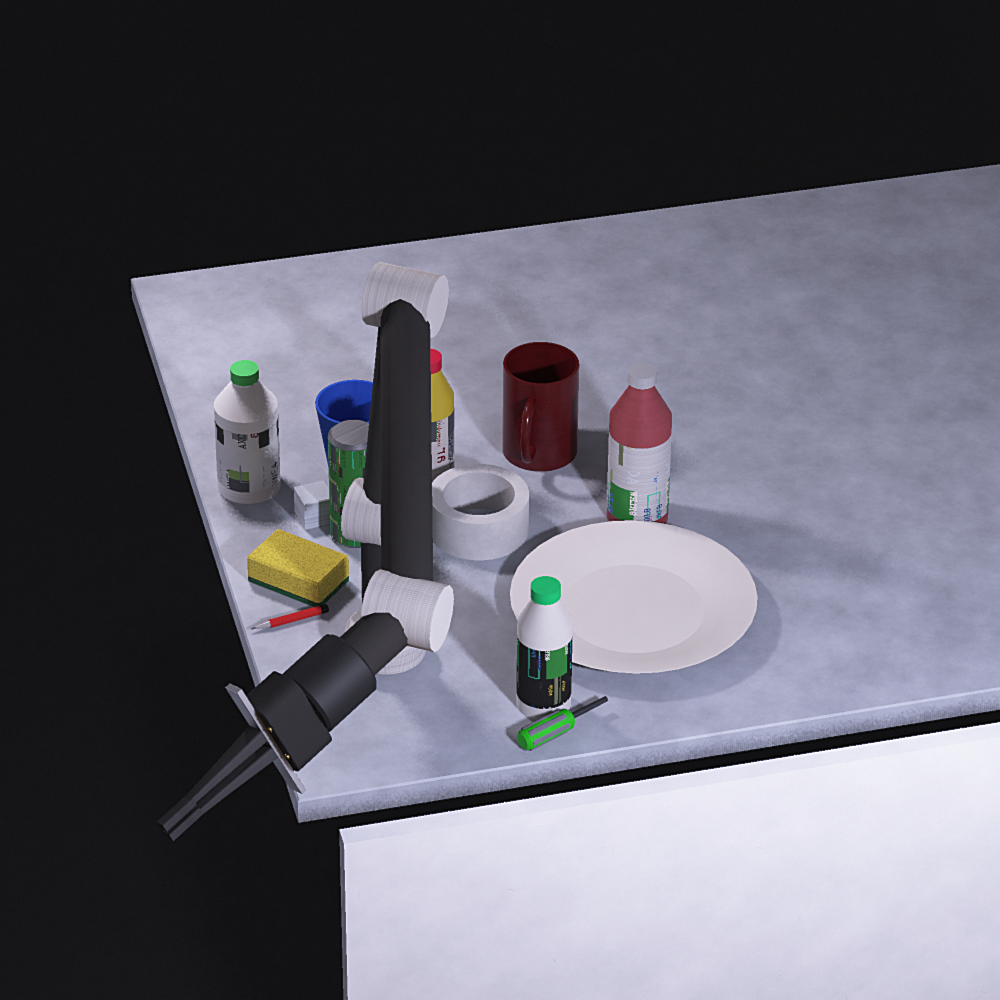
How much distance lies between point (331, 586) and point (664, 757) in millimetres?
409

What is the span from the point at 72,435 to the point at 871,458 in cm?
181.5

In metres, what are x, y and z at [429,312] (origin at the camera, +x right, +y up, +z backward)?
(-0.068, 0.180, -3.724)

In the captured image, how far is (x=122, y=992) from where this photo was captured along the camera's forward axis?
476.6 cm

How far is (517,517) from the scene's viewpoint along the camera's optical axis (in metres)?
4.054

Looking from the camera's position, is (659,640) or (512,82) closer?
(659,640)

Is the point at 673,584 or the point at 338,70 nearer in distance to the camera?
the point at 673,584

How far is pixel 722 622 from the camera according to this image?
3.964m

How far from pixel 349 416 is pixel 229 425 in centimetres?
16.6

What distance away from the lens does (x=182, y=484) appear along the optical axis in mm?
5609

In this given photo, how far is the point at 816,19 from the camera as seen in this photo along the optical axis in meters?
6.706

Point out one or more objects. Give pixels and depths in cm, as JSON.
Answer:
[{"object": "bottle", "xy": [639, 451], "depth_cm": 403.6}, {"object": "plate", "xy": [643, 594], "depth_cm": 401.2}]

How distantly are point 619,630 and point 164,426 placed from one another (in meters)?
1.881

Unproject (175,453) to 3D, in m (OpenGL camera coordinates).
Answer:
(-0.475, 0.068, -5.670)

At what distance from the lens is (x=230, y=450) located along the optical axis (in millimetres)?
4103

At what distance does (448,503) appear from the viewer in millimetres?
4110

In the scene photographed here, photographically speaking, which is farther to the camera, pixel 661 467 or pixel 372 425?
pixel 661 467

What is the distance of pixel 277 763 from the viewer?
11.398ft
